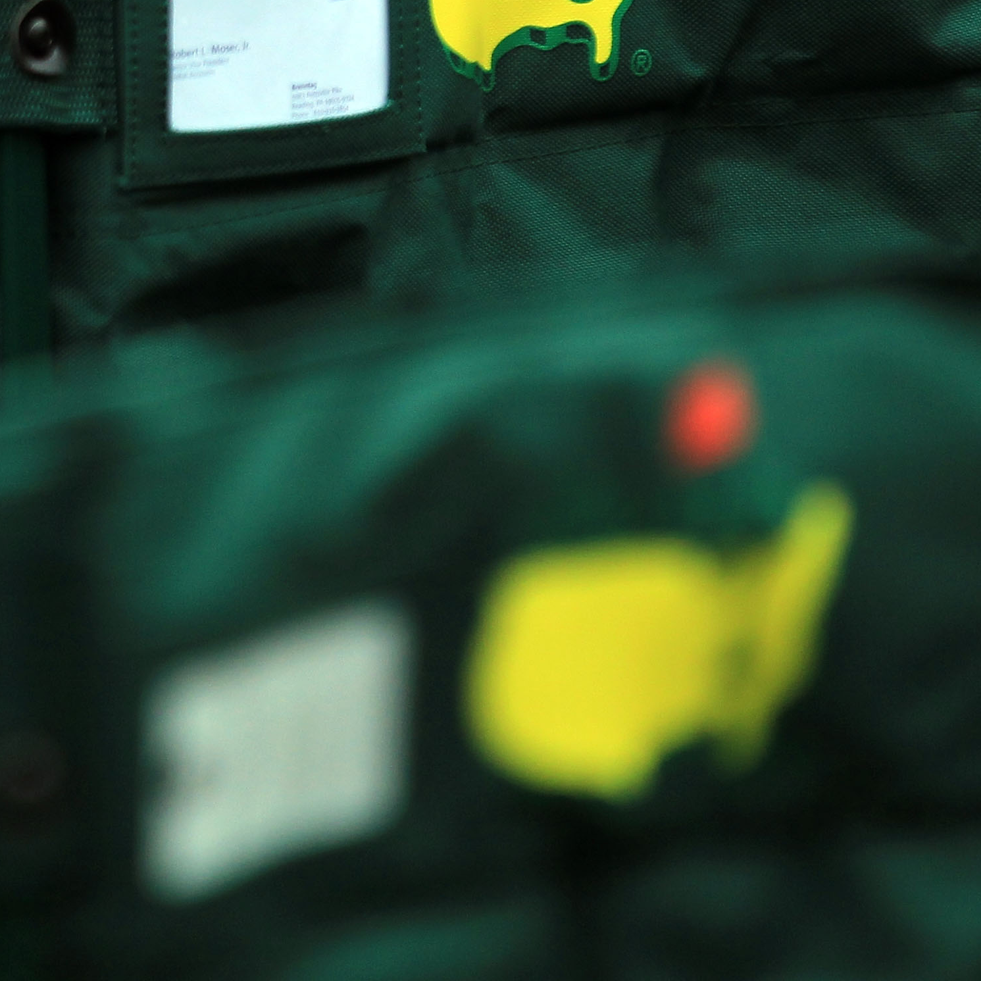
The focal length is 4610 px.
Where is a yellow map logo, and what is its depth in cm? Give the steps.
Location: (650, 649)
Opposite edges: (469, 726), (845, 563)
Size in pixels = √((845 − 469)² + (726 − 563)²) = 410 px
Physical size ≈ 13.1 cm
Depth = focal length × physical size / size in pixels = 4610 × 13.1 / 410 = 147.3 cm
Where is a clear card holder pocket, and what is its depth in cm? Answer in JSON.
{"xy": [271, 37], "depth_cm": 180.9}
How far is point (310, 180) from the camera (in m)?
1.836
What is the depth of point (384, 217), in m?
1.857
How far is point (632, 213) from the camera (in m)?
1.918
